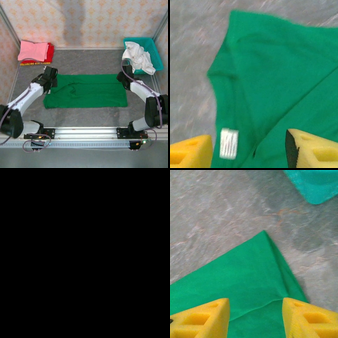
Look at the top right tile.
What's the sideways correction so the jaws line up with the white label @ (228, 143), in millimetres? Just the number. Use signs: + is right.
-24
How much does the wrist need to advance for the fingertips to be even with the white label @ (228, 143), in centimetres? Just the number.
7.9
